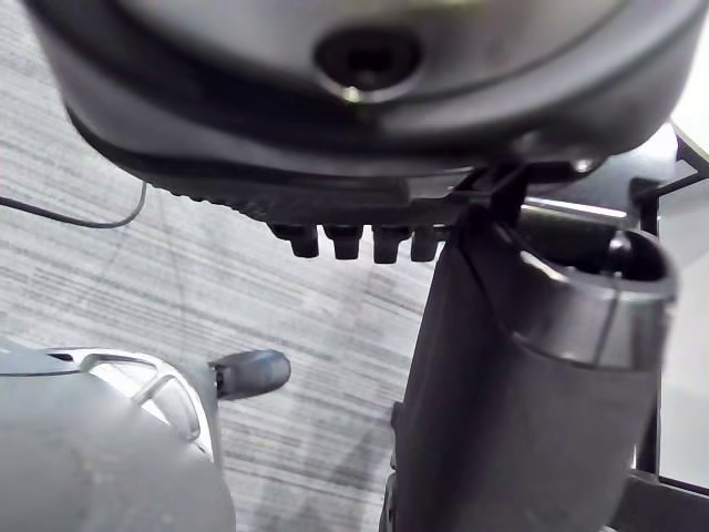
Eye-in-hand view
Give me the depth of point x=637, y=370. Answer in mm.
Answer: Around 43 mm
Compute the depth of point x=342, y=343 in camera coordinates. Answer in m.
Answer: Around 0.590 m
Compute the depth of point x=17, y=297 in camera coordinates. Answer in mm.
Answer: Around 461 mm
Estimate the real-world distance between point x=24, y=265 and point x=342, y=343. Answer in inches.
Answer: Around 19.1 in
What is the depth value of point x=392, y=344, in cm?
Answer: Around 61.8 cm
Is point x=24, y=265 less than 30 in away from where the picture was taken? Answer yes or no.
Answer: Yes
